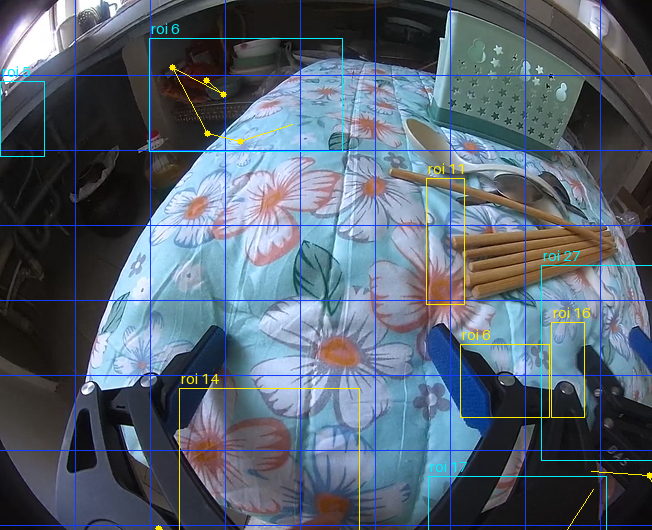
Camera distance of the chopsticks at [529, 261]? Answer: Roughly 12.0cm
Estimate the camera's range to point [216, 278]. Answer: Roughly 11.2cm
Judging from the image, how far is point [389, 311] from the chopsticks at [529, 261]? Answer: Roughly 10.4cm
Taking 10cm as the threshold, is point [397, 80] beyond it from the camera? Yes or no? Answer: Yes
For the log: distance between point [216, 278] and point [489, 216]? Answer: Roughly 17.1cm
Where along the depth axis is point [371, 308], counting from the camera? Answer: Roughly 10.5cm
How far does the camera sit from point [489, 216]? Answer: Roughly 14.3cm
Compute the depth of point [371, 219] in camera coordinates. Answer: Roughly 13.4cm
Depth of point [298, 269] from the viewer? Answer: Roughly 11.6cm
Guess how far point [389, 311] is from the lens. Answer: Roughly 10.4cm
